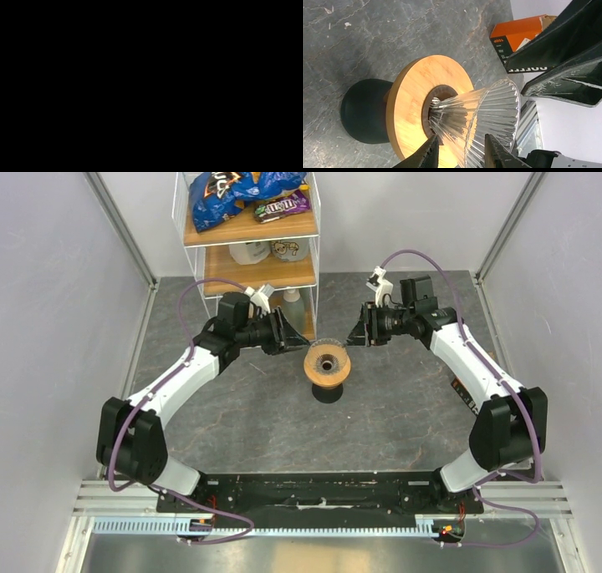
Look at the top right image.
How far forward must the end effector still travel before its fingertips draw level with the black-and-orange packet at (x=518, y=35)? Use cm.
39.4 centimeters more.

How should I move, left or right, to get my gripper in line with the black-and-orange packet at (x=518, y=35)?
The answer is right.

